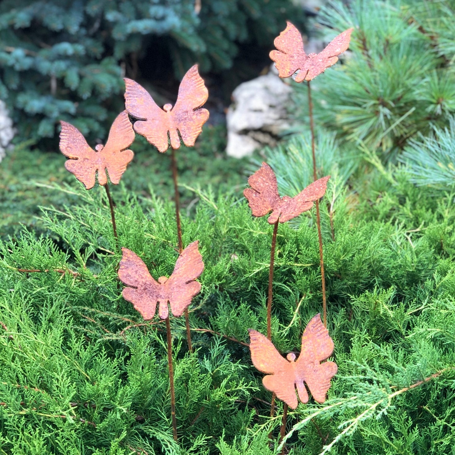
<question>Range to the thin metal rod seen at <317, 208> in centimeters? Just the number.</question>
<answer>89</answer>
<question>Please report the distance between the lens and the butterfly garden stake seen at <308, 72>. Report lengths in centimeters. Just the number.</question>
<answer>85</answer>
